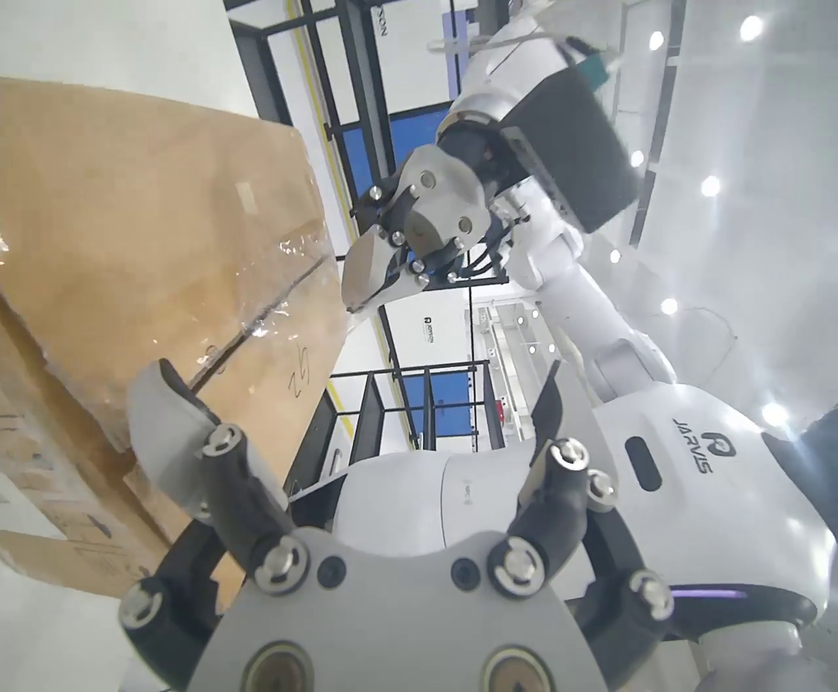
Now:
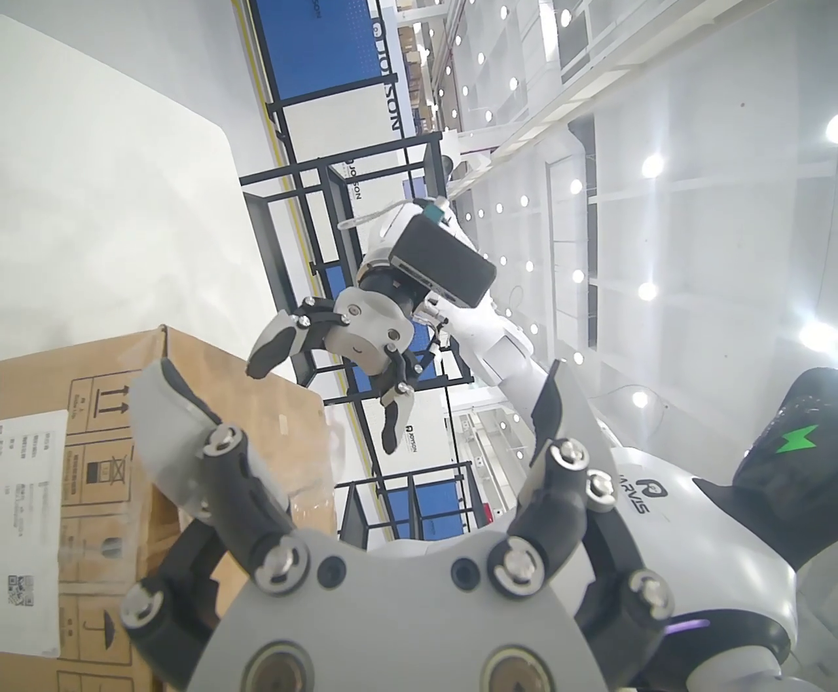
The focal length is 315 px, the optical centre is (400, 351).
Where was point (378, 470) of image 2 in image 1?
[395, 359]
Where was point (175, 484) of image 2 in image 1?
on the gripper
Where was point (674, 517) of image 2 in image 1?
[738, 481]
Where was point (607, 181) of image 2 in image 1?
[694, 40]
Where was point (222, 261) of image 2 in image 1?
hidden
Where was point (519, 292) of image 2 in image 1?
hidden
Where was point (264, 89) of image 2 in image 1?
out of view
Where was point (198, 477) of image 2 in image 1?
on the gripper
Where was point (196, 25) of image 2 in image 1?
out of view
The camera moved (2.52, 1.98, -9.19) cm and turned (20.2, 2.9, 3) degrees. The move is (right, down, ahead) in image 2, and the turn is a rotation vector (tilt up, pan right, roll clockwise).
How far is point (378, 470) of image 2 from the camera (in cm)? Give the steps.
In image 1: (395, 359)
Lens distortion: small
Without the rotation = (395, 359) rotated by (-20.2, -2.9, -3) degrees = (381, 477)
Parallax in y = 477 − 470 = 7 px, too small to triangulate
Depth by eye ≈ 358.6 cm
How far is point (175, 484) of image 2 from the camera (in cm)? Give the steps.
In image 1: it moves with the camera, so can't triangulate
Depth by eye ≈ 7.7 cm
